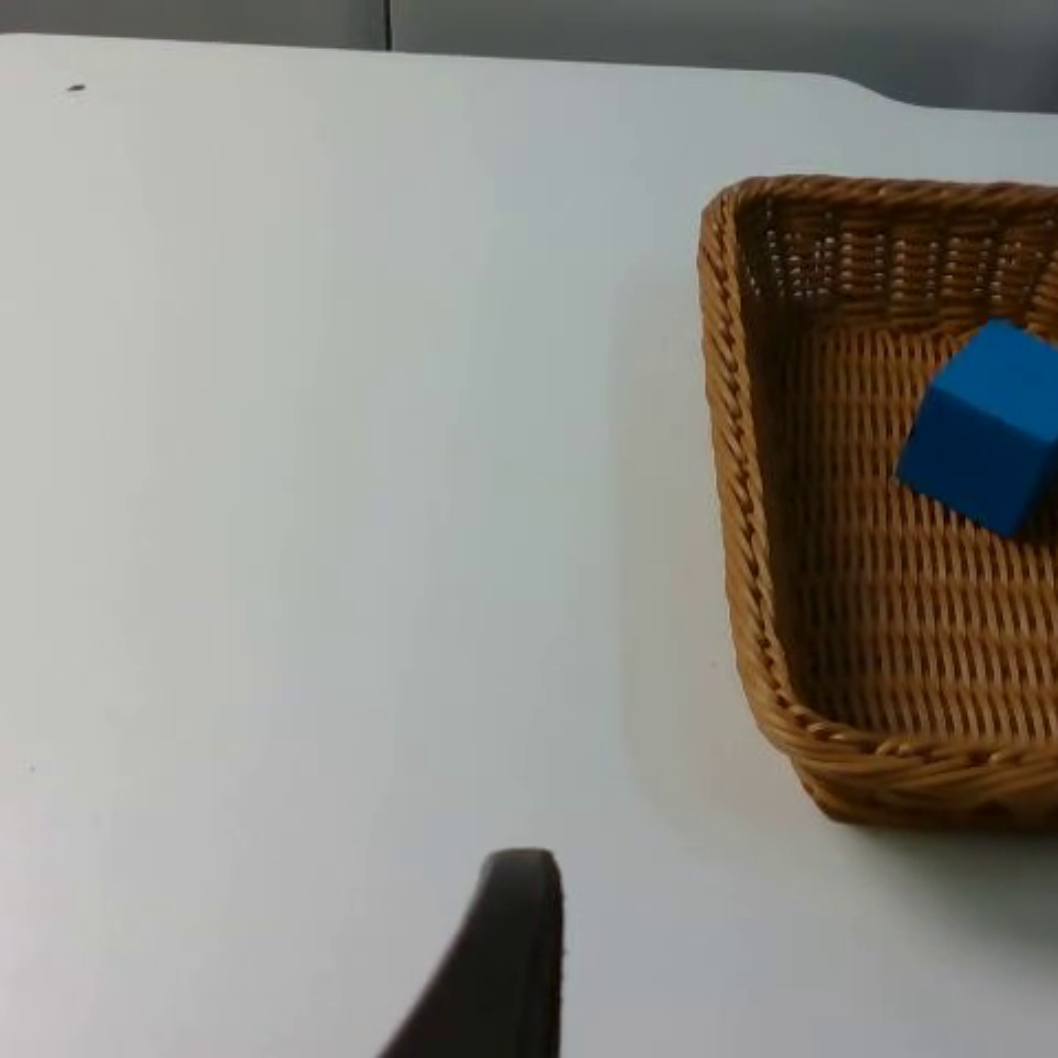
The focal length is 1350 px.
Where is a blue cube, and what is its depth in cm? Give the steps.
Position in the image: (1006, 408)
Edge pixels: (956, 509), (1041, 340)
Span in the image = sqrt((1041 - 956)^2 + (509 - 340)^2) = 189 px
Actual span: about 7.0 cm
Distance = focal length * actual span / span in the image = 1350 * 7.0 / 189 = 50.0 cm
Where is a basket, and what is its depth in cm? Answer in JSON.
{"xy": [948, 673], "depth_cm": 47.7}
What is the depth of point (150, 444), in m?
0.553
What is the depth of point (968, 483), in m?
0.514
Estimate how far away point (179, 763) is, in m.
0.454
